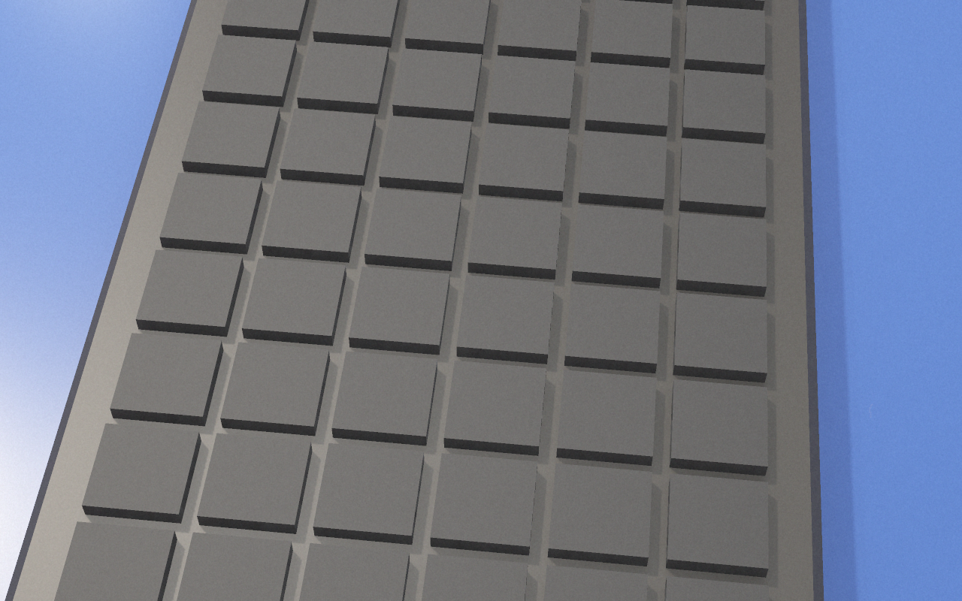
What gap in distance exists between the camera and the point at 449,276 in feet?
0.972

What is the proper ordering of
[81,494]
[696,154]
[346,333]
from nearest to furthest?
[81,494], [346,333], [696,154]

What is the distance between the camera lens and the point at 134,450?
270 mm

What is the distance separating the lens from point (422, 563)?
10.26 inches

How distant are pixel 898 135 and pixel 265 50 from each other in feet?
0.432

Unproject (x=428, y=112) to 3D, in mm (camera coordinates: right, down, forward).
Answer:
(-10, -37, 319)

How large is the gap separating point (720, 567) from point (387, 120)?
11.5 cm

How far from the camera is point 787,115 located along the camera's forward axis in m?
0.322

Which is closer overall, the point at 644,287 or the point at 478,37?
the point at 644,287

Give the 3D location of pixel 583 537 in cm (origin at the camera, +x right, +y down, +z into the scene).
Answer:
(1.6, 3.8, 26.0)

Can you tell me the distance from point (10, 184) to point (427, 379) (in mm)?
106

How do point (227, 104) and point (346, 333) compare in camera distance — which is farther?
point (227, 104)

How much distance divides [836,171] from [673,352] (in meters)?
0.069

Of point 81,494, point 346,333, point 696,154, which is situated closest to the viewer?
point 81,494

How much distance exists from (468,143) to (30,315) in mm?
90

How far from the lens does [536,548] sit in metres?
0.262

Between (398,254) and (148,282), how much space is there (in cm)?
4.5

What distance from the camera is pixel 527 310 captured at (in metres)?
0.288

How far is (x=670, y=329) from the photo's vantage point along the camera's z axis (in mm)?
289

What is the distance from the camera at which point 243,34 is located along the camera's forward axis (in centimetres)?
33.4

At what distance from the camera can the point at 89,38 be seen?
35.4 cm

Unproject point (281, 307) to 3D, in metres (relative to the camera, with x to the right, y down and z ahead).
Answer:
(-0.035, 0.001, 0.288)

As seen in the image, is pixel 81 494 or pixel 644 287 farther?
pixel 644 287
